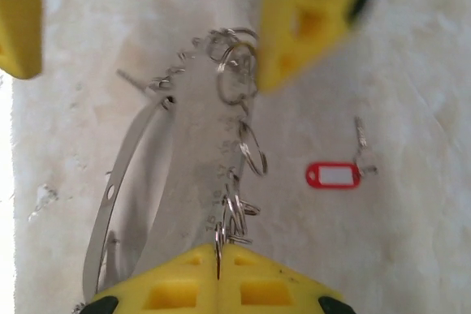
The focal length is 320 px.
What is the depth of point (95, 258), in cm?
21.2
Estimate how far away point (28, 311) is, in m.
0.198
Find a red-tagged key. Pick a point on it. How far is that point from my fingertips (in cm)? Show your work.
Where the fingertips would meet: pixel (219, 261), depth ≈ 9.3 cm
Red-tagged key: pixel (323, 174), depth ≈ 26.2 cm
Forward = object depth - fingertip depth = 26.2 - 9.3 = 16.9 cm
Right of the fingertips ≈ 8.6 cm
Down from the fingertips ≈ -0.8 cm
Straight-line distance = √(forward² + right² + down²) = √(16.9² + 8.6² + (-0.8)²) = 19.0 cm
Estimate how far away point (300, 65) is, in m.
0.107
